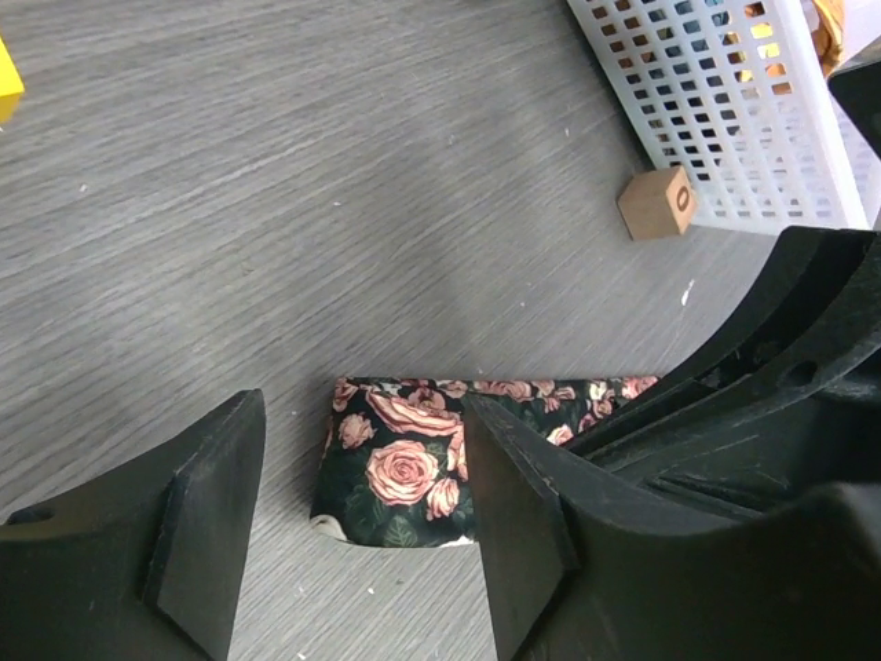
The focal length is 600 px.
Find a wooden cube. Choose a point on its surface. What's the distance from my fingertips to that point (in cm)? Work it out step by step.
Where the fingertips would meet: at (359, 404), depth ≈ 14.9 cm
Wooden cube: at (657, 200), depth ≈ 33.3 cm
Forward = object depth - fingertip depth = 33.3 - 14.9 = 18.4 cm
Right of the fingertips ≈ 16.4 cm
Down from the fingertips ≈ -9.2 cm
Total distance = sqrt(forward^2 + right^2 + down^2) = sqrt(18.4^2 + 16.4^2 + (-9.2)^2) = 26.3 cm
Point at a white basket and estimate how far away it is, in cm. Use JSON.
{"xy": [709, 62], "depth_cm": 28.3}
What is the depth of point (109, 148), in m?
0.171
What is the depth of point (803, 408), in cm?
15.1
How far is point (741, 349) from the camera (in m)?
0.173
